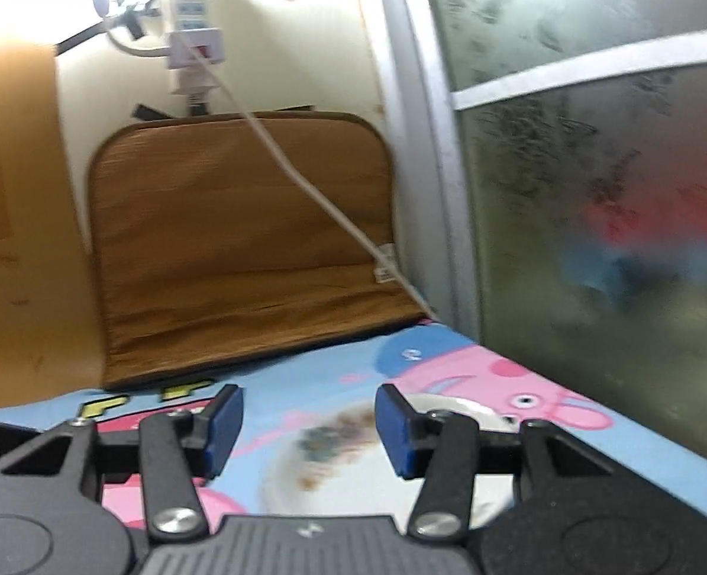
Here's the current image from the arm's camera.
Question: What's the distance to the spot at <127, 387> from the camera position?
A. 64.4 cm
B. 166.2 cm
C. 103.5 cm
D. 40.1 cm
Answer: D. 40.1 cm

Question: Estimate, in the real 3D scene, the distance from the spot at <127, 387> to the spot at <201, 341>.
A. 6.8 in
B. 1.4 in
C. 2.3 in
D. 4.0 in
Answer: D. 4.0 in

